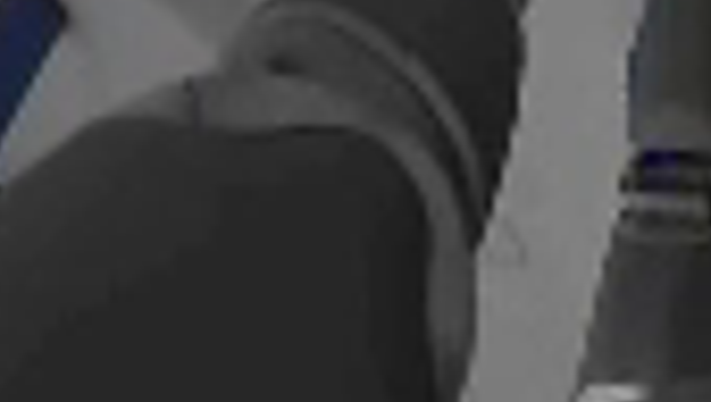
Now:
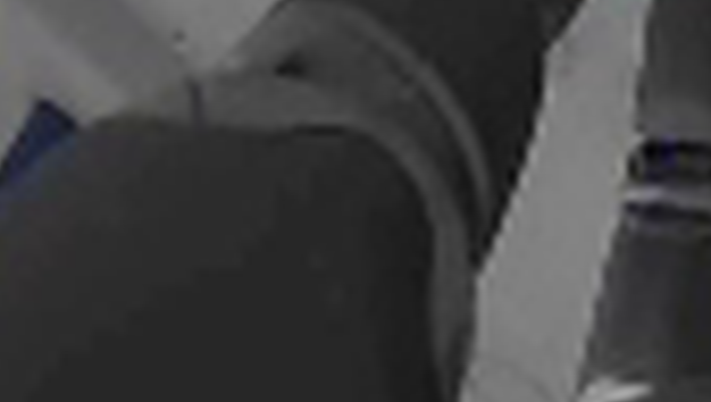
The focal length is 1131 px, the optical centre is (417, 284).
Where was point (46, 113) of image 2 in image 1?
out of view
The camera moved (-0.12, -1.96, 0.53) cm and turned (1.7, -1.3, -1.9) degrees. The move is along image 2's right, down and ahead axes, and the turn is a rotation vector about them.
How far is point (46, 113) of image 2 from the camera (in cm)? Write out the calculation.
Match in image 1: out of view, so can't triangulate
Depth by eye ≈ 22.9 cm
